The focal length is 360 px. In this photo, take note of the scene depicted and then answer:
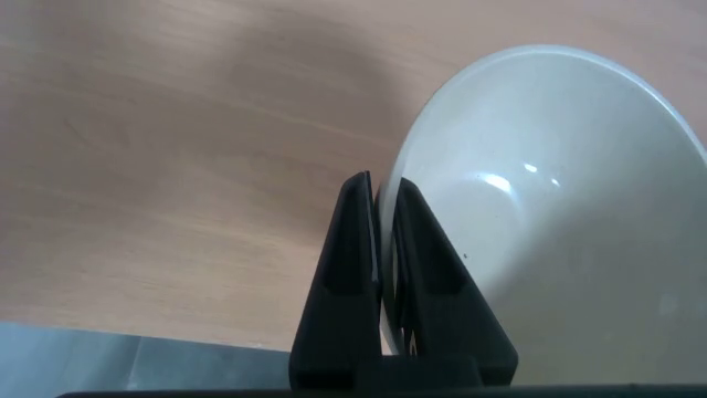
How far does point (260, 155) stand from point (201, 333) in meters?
0.107

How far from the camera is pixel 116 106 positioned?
205mm

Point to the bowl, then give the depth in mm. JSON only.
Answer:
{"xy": [552, 209], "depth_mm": 156}

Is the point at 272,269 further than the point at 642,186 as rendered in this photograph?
Yes

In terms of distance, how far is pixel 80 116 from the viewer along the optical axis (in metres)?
0.197

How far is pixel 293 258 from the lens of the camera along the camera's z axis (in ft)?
0.694

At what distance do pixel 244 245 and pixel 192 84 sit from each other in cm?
10.7

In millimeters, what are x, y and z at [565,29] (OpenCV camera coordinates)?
(214, -172, 356)

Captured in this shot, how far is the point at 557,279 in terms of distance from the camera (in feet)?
0.504

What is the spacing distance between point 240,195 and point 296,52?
0.112 meters

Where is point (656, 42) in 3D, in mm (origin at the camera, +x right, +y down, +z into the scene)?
(345, -179, 401)

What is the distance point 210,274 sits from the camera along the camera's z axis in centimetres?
19.5

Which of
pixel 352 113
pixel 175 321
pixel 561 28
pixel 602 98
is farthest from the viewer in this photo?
pixel 561 28

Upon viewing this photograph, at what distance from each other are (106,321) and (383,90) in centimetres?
22.2

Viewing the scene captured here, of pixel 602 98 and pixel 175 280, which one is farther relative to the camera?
pixel 175 280

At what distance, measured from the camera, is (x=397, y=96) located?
267 mm

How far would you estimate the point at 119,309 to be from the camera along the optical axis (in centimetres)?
17.8

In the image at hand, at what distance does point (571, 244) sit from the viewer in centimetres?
15.3
